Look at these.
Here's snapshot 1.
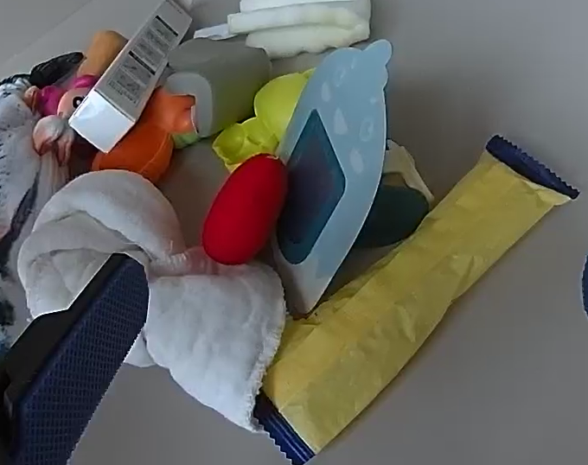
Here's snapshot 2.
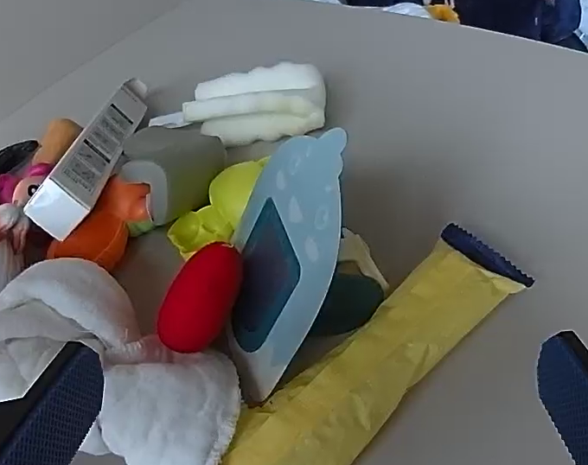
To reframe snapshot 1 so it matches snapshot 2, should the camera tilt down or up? Up.
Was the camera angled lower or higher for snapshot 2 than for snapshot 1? Higher.
